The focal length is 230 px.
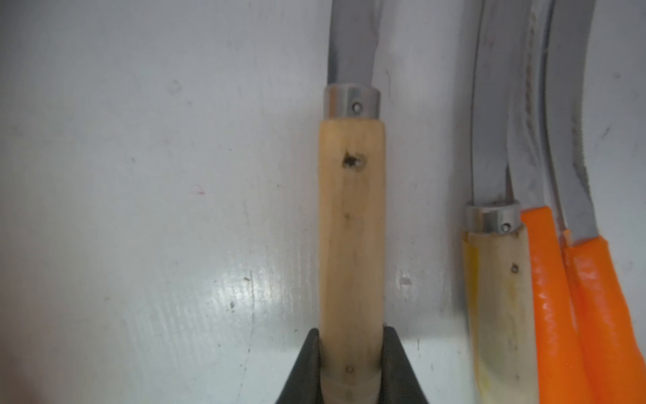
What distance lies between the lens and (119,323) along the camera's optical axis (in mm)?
90

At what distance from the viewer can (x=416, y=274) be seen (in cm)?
9.1

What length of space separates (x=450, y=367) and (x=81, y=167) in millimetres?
162

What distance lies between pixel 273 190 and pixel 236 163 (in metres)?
0.01

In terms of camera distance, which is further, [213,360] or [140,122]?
[213,360]

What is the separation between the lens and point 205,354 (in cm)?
9.5

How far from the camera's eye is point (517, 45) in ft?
0.24

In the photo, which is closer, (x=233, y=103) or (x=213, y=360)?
(x=233, y=103)

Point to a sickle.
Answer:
(351,227)

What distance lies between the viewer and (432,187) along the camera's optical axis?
0.08m

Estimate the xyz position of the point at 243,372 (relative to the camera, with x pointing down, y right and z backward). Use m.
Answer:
(0.067, -0.037, -0.098)

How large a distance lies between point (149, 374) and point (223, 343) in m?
0.03

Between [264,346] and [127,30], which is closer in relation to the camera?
[127,30]

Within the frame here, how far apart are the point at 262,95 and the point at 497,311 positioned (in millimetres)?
107

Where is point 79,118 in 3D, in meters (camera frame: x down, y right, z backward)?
(-0.027, -0.082, -0.074)

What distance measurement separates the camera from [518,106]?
0.08 metres

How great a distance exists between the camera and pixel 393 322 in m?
0.10

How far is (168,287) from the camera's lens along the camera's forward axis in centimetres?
8.8
